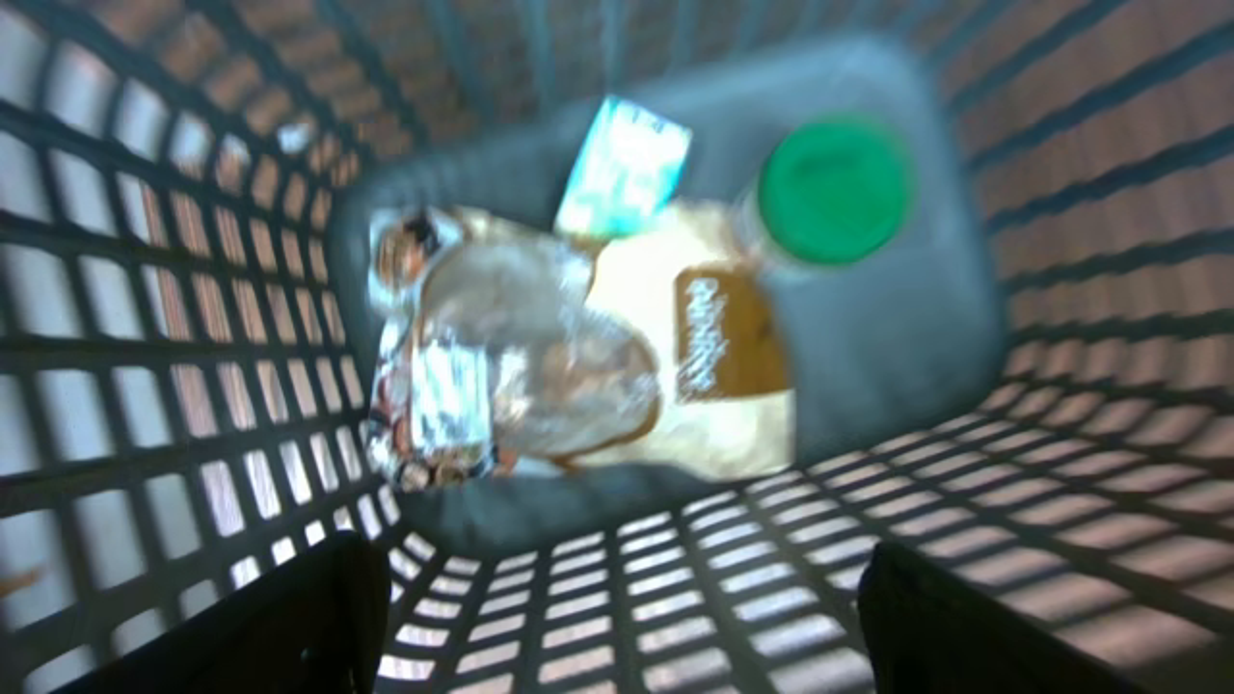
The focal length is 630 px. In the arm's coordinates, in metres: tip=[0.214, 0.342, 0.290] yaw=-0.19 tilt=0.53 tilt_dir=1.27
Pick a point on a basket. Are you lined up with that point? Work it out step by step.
Basket: at (220, 124)
Going straight down, the gripper lands at: (589, 443)
Error right in the image ≈ -0.151 m
Error up in the image ≈ 0.132 m
Image right, in the arm's axes = (cos(yaw), sin(yaw)) = (cos(-0.19), sin(-0.19)) = (0.982, -0.189)
Image up, in the arm's axes = (-sin(yaw), cos(yaw)) = (0.189, 0.982)
Move = error right · image right + error up · image up = -0.151 · (0.982, -0.189) + 0.132 · (0.189, 0.982) = (-0.123, 0.158) m
New position = tip + move = (0.214, 0.342) + (-0.123, 0.158) = (0.091, 0.500) m
Length of the move = √((-0.123)² + 0.158²) = 0.200 m
Lined up (within 0.02 m)? 0.200 ≥ 0.02, so no
